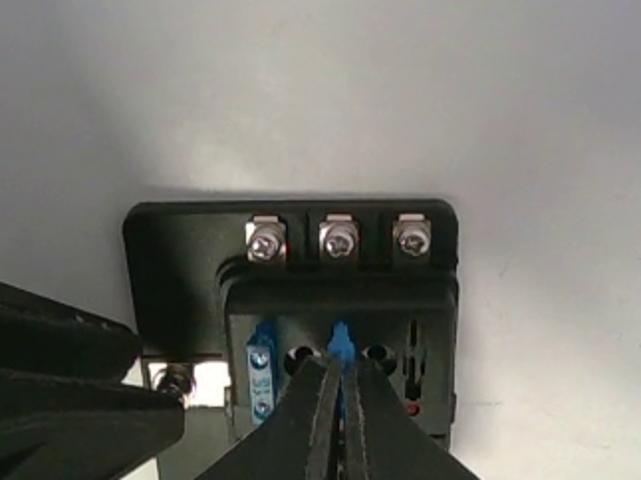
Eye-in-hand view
Input: I want to know how far pixel (231, 415) is from the camera. (Unit: mm) Just the number.
Output: 178
Input: depth of pixel (384, 193)
(Unit: mm) Just the number.
Output: 165
Input: In this picture, how far from the camera is pixel (161, 102)? (Unit: mm) Just the number.
Output: 159
Input: distance camera pixel (308, 393)
(Unit: mm) Just the number.
Output: 116
Input: Estimate how far from the lens pixel (112, 193) is. (Unit: mm) Just the number.
Output: 167
